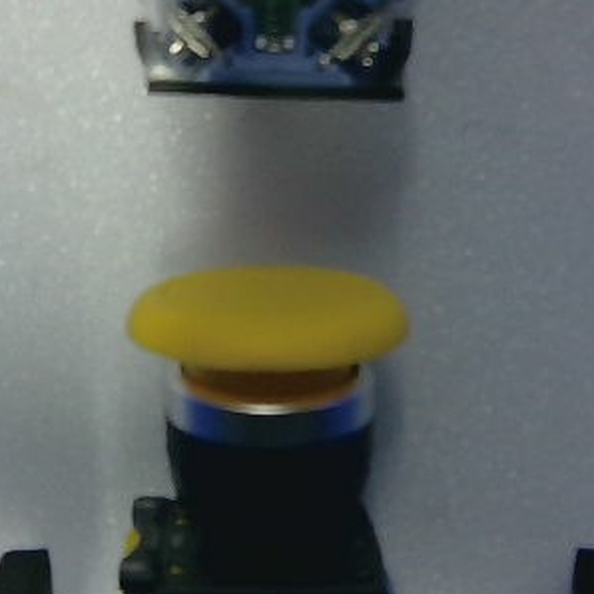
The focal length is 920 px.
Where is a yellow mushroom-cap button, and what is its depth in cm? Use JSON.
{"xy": [248, 317], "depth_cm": 12.7}
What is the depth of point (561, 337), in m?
0.151
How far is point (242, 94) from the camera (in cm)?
11.6
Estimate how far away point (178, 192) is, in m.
0.147
